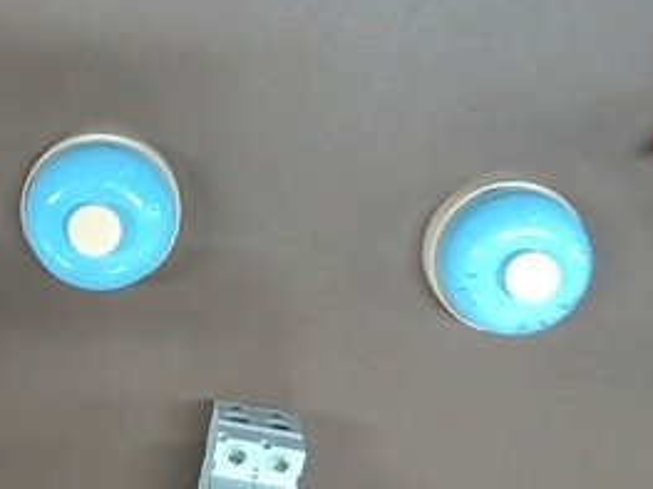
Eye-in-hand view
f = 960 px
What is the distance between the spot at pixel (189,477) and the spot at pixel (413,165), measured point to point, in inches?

6.6 inches or so.

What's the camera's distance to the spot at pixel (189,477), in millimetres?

Approximately 421 millimetres.

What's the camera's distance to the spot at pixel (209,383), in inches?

It's about 16.2 inches away.

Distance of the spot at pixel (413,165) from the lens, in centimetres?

I'd estimate 39.8 centimetres.

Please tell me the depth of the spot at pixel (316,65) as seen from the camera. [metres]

0.383 metres, roughly.

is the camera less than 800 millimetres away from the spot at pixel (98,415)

yes

